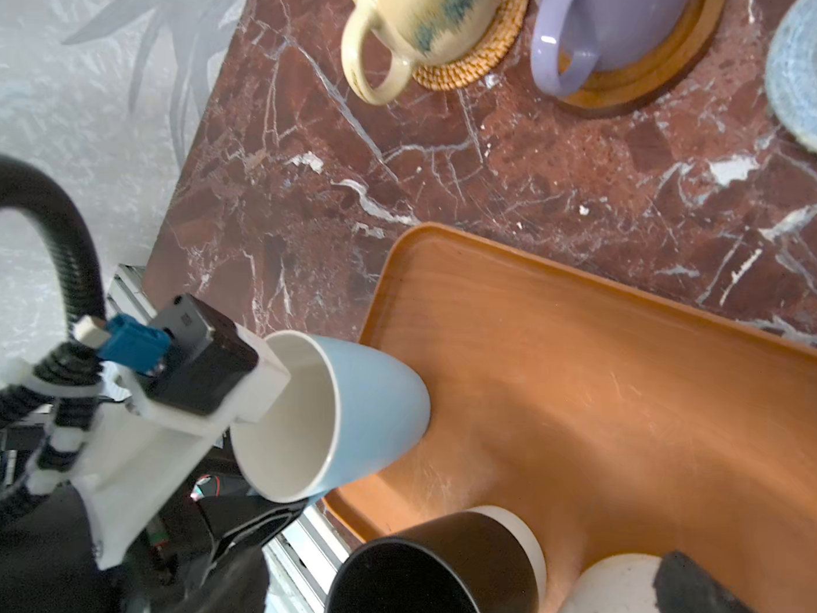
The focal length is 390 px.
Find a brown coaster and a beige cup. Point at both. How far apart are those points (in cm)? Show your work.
Brown coaster: pixel (449, 76), depth ≈ 30.2 cm
Beige cup: pixel (430, 28), depth ≈ 24.9 cm
Gap across the image ≈ 1.2 cm
Depth gap = 30.2 - 24.9 = 5.3 cm
Total distance = √(gap across the image² + depth gap²) = √(1.2² + 5.3²) = 5.4 cm
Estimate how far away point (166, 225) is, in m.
0.494
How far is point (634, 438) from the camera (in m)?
0.220
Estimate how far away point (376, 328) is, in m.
0.312
